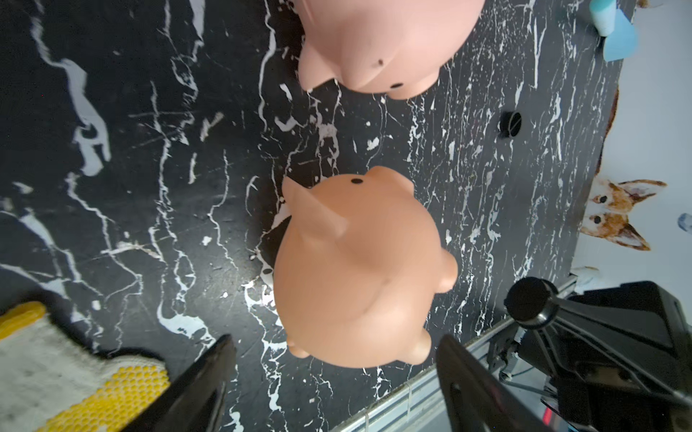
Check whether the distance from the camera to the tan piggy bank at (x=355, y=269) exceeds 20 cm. No.
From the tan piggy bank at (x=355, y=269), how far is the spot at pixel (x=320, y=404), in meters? ~0.215 m.
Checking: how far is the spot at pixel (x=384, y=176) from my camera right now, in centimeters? ~14.8 cm.
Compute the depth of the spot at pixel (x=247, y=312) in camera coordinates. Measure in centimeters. ~19.1 cm.
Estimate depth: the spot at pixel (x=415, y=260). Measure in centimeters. ~12.4 cm.
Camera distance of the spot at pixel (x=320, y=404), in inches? ~10.0 in.
